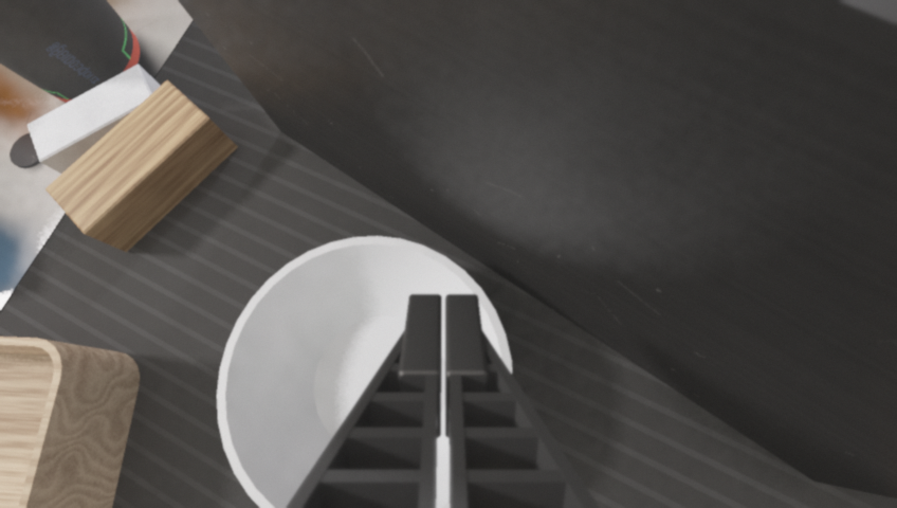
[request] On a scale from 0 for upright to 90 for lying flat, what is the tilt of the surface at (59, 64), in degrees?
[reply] 3
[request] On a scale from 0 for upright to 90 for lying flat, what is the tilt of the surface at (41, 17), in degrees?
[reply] 2
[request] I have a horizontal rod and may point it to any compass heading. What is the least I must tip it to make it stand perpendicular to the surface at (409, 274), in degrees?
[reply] 33
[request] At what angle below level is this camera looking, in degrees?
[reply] 71
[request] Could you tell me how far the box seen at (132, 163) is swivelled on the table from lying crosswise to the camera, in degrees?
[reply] 48
